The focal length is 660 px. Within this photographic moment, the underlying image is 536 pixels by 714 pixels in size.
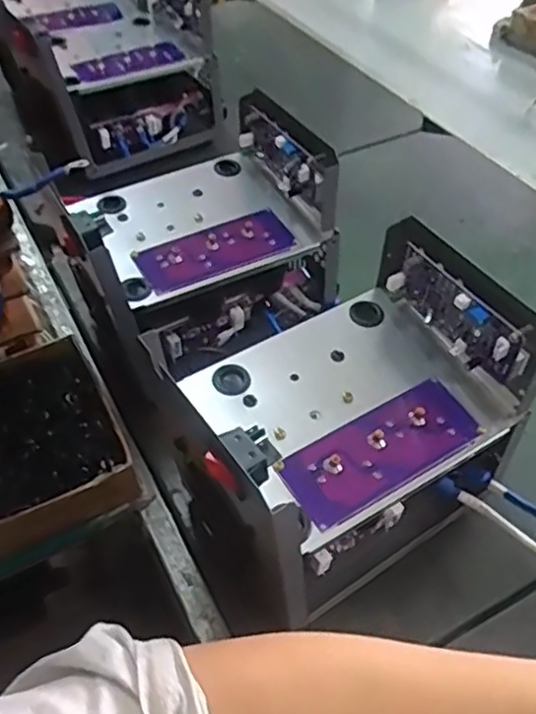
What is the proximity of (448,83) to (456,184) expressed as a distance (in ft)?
1.179

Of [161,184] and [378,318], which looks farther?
[161,184]

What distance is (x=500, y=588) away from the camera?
0.482 m

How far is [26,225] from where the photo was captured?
0.826 metres

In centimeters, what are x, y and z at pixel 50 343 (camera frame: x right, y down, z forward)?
(-20.9, -1.3, 63.3)

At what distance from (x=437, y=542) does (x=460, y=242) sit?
1.252 ft

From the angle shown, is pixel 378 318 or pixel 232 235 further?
pixel 232 235

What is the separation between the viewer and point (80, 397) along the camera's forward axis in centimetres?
58.7

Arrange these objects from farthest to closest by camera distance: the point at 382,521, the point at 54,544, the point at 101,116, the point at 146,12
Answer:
the point at 146,12 > the point at 101,116 > the point at 54,544 > the point at 382,521

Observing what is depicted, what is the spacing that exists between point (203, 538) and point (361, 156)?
57.0 cm

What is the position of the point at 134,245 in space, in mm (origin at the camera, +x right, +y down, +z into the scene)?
(-115, -95, 569)

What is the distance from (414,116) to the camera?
1.005m

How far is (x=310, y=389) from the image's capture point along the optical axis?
0.454 meters

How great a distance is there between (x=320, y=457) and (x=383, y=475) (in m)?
0.041

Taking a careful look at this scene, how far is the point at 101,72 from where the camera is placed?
32.48 inches

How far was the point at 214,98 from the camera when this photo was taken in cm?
93.1

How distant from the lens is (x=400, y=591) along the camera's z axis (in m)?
0.499

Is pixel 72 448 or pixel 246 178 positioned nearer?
pixel 72 448

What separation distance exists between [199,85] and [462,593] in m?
0.736

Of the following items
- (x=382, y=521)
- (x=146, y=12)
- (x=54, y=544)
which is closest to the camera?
(x=382, y=521)

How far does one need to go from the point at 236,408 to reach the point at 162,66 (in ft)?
1.906

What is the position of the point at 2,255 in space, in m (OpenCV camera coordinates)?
(-0.230, -0.087, 0.572)

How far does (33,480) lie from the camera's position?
537 mm
